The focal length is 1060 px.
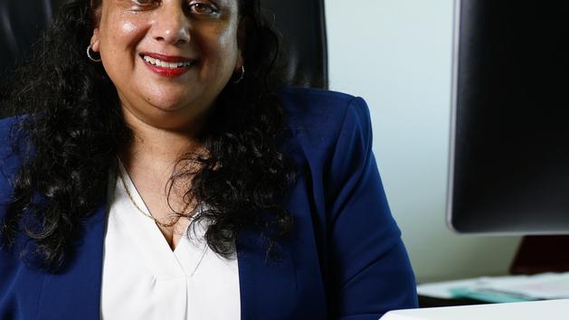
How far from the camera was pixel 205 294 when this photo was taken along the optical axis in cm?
131

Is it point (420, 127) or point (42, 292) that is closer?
point (42, 292)

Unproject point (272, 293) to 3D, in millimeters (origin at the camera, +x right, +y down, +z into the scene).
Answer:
(-14, 164, 1305)

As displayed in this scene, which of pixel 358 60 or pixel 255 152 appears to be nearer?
pixel 255 152

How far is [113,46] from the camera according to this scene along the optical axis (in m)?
1.41

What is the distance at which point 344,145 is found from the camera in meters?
1.42

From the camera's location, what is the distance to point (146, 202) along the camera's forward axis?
54.9 inches

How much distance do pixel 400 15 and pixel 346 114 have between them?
41.1 inches

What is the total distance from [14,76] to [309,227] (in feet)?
1.79

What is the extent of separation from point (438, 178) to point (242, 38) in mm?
1090

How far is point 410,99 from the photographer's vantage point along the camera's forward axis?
247 cm

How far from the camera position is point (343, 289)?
1.37 meters

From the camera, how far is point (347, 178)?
4.64 ft

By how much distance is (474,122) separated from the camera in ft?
2.49

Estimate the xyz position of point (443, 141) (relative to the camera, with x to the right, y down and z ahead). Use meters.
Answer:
(0.38, -0.04, 2.52)

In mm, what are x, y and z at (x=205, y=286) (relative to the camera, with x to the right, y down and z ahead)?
(-97, 156, 1318)

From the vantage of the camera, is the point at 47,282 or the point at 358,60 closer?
the point at 47,282

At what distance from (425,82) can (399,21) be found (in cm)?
16

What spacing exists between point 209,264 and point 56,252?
19 cm

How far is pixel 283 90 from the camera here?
1.53 meters

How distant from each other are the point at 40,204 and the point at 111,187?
0.11 m
